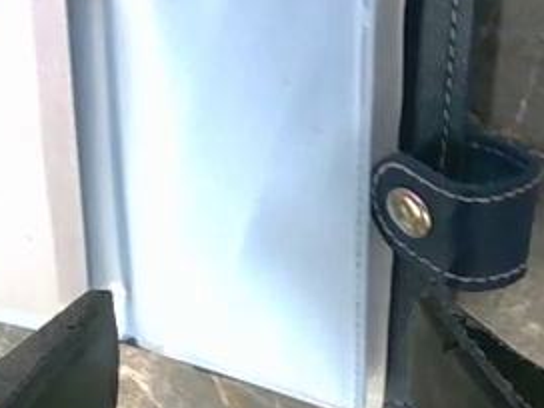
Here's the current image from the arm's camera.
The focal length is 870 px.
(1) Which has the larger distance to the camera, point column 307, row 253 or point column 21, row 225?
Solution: Point column 21, row 225
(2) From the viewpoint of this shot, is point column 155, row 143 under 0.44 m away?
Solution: Yes
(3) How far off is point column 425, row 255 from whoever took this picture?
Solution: 0.151 m
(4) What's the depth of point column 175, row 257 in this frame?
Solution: 0.185 m
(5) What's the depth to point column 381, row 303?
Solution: 0.164 m
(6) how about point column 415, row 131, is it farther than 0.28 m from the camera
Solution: No
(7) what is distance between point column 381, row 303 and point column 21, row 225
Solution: 0.085 m
